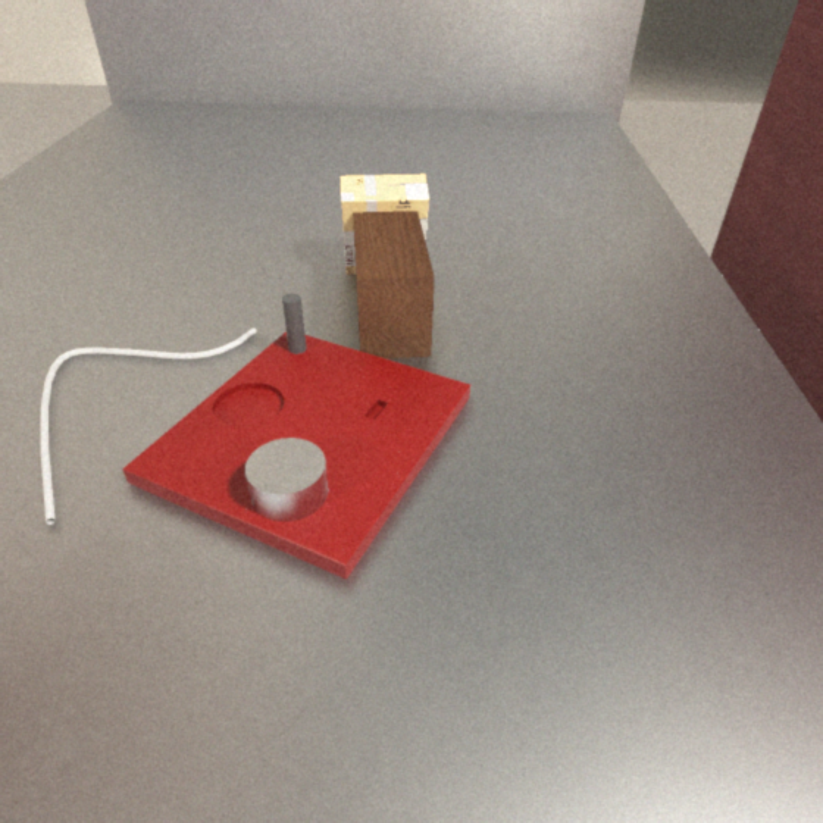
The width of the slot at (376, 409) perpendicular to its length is 0.007 meters.
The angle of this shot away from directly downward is 50 deg.
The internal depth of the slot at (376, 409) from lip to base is 0.005 meters.
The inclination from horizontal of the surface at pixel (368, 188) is 16 deg.
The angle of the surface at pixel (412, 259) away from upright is 90 deg.
